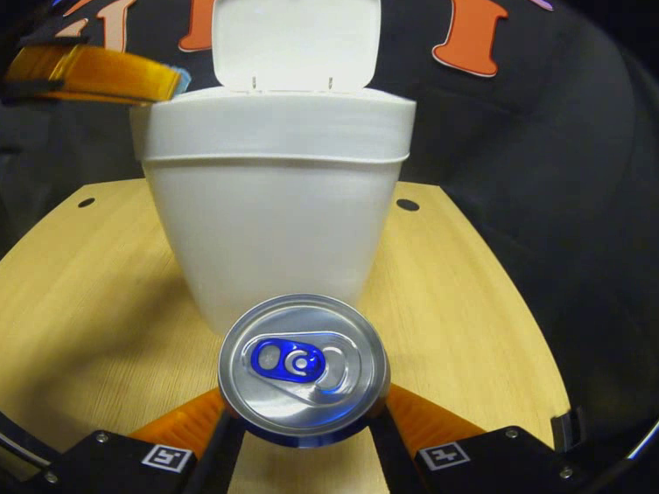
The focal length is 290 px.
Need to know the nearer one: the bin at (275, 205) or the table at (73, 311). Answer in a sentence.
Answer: The bin is nearer the lens.
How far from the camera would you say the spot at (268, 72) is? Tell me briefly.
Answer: 25.6 cm.
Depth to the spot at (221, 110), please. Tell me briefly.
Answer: 12.5 cm, roughly.
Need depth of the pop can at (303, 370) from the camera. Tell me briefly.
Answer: Depth: 9.8 cm.
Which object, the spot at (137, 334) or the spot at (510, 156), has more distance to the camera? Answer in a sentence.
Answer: The spot at (510, 156) is the farther one.
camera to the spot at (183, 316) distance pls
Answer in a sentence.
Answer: Its depth is about 29.2 cm.
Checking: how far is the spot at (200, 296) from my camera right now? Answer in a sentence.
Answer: That's 23.9 cm.
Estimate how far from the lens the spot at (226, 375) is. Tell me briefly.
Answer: Depth: 9.5 cm.
